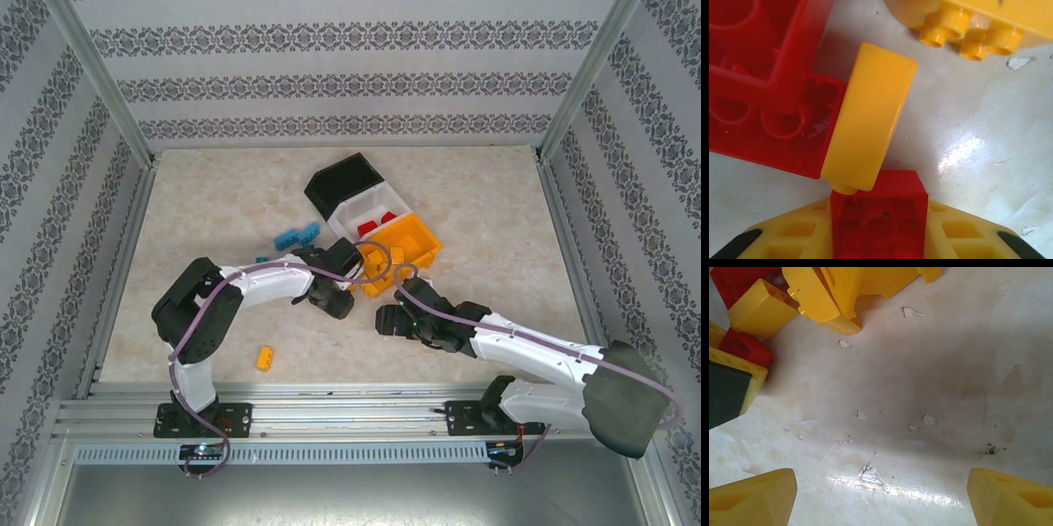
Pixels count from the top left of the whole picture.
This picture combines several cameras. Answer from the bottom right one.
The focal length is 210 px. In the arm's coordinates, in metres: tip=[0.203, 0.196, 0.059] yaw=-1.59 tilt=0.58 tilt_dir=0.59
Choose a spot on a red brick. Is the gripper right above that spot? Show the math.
Red brick: at (744, 348)
Going straight down, the gripper lands at: (908, 452)
Error right in the picture ≈ -0.117 m
Error up in the picture ≈ 0.075 m
Picture right, in the arm's axes = (cos(yaw), sin(yaw)) = (cos(-1.59), sin(-1.59)) = (-0.019, -1.000)
Picture up, in the arm's axes = (-sin(yaw), cos(yaw)) = (1.000, -0.019)
Move = error right * picture right + error up * picture up = -0.117 * (-0.019, -1.000) + 0.075 * (1.000, -0.019) = (0.077, 0.116) m
Target = tip + move = (0.203, 0.196) + (0.077, 0.116) = (0.280, 0.312) m
Distance to move = sqrt(0.077^2 + 0.116^2) = 0.139 m
Lined up (within 0.02 m)? 0.139 >= 0.02, so no
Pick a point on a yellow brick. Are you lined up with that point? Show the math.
Yellow brick: at (760, 307)
Going straight down, the gripper lands at: (908, 452)
Error right in the picture ≈ -0.097 m
Error up in the picture ≈ 0.100 m
Picture right, in the arm's axes = (cos(yaw), sin(yaw)) = (cos(-1.59), sin(-1.59)) = (-0.019, -1.000)
Picture up, in the arm's axes = (-sin(yaw), cos(yaw)) = (1.000, -0.019)
Move = error right * picture right + error up * picture up = -0.097 * (-0.019, -1.000) + 0.100 * (1.000, -0.019) = (0.102, 0.095) m
Target = tip + move = (0.203, 0.196) + (0.102, 0.095) = (0.305, 0.291) m
Distance to move = sqrt(0.102^2 + 0.095^2) = 0.139 m
Lined up (within 0.02 m)? 0.139 >= 0.02, so no
